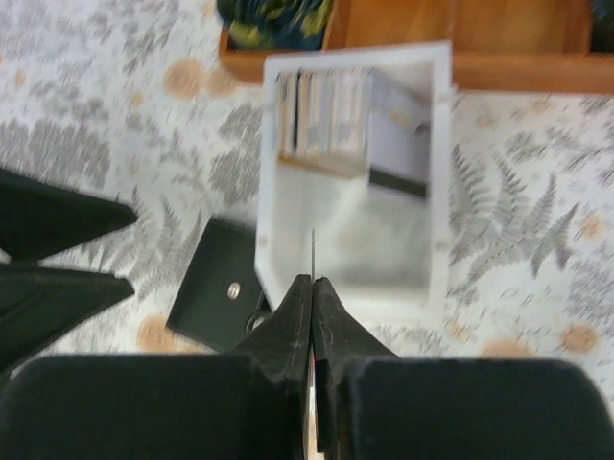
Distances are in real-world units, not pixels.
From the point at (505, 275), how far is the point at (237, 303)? 20.7 cm.
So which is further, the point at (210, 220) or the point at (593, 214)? The point at (210, 220).
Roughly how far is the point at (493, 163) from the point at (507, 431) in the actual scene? 31.6 cm.
